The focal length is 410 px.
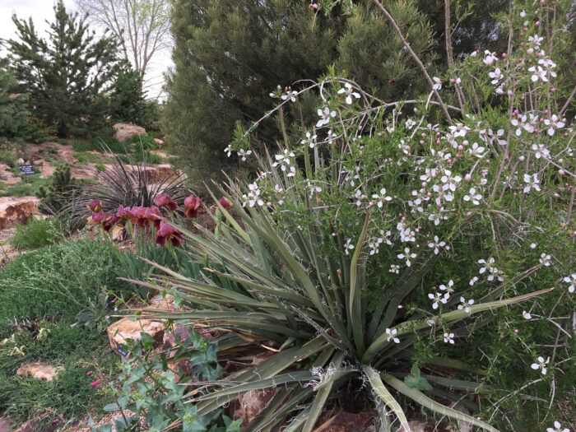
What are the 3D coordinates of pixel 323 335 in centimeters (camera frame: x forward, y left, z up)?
(181, -16, -52)

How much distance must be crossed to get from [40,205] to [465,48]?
6.31 metres

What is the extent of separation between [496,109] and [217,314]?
1.55 meters

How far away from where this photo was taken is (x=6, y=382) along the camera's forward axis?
9.09ft

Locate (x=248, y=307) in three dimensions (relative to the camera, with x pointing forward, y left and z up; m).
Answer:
(2.26, 0.22, -0.50)

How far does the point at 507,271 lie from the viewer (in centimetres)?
147

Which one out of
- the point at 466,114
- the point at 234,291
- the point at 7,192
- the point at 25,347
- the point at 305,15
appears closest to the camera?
the point at 466,114

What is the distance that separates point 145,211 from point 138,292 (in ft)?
2.34

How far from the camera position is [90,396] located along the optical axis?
2545 millimetres

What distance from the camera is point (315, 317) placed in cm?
219

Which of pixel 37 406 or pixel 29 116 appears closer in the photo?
pixel 37 406

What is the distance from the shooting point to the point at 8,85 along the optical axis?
10.2m

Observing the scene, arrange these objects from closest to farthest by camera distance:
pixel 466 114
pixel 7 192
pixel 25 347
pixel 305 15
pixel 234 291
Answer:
pixel 466 114
pixel 234 291
pixel 25 347
pixel 305 15
pixel 7 192

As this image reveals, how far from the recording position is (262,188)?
1.78 m

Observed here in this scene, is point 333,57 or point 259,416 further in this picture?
point 333,57

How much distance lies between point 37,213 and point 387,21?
6.70 m

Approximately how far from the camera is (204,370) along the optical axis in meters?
1.88

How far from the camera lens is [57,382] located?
8.63 ft

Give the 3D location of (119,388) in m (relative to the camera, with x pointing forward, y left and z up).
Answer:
(2.52, 1.03, -1.06)

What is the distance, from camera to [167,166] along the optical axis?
1066 cm

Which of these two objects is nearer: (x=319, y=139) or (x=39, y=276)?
(x=39, y=276)

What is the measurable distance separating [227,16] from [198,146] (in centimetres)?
145

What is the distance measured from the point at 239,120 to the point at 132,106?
12.5 m
